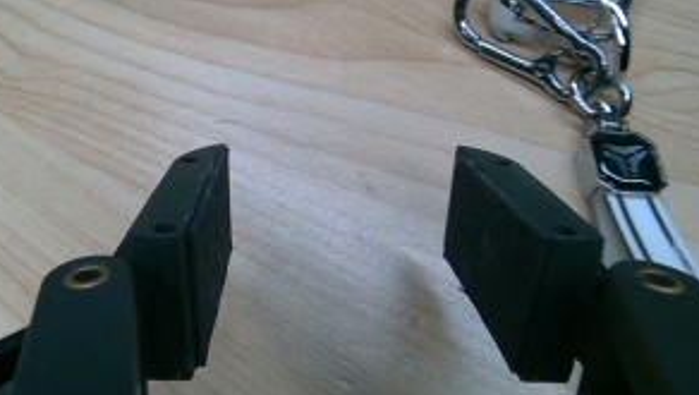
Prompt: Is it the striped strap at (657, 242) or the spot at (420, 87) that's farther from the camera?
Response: The spot at (420, 87).

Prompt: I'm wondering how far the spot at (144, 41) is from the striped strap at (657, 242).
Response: Approximately 14cm.

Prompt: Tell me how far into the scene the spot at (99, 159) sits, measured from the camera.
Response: Approximately 13cm.

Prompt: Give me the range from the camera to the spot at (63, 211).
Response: Approximately 12cm.

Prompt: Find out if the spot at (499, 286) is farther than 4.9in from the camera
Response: No.

